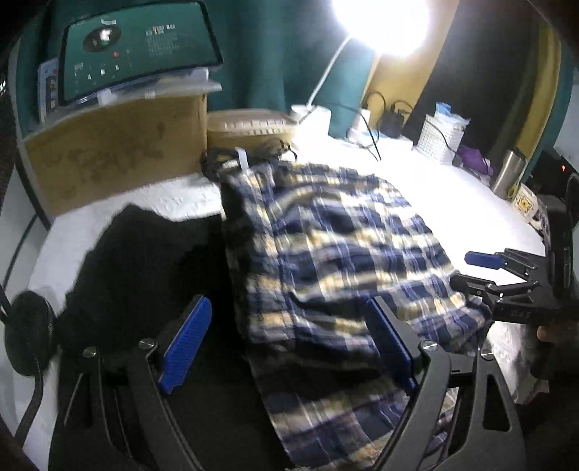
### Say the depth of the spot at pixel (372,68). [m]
0.310 m.

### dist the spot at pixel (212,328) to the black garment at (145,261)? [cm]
8.2 cm.

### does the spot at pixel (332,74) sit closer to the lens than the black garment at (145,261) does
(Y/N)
N.

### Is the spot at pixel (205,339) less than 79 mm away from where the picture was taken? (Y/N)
N.

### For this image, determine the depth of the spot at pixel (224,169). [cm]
28.8 cm.

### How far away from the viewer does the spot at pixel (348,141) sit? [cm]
46.6 cm.

